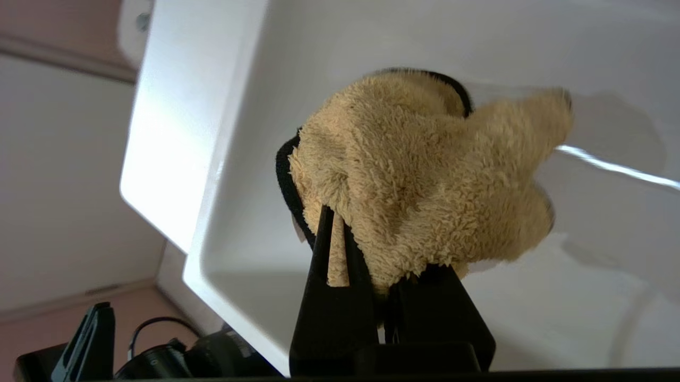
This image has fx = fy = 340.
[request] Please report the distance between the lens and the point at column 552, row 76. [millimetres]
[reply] 229
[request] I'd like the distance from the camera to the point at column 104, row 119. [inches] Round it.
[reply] 53
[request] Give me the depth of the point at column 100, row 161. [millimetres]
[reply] 1406
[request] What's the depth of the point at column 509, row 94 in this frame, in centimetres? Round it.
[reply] 24
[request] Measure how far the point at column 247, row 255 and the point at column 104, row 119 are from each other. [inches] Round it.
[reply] 56
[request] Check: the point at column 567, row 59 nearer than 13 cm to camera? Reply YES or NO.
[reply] NO
